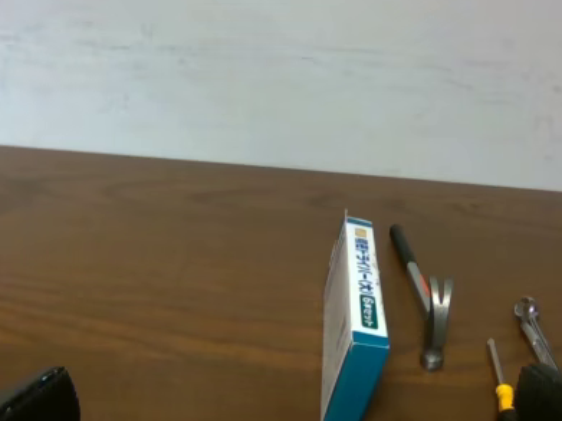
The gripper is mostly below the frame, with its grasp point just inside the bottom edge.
- does the gripper need to shift right to line up with the black tool handle @ (397,234)
Format: JSON
- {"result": true}
- How far forward is the black tool handle @ (397,234), measured from the fingertips along where the gripper points? [centimeters] Roughly is fine. Format: JSON
- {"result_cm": 34}
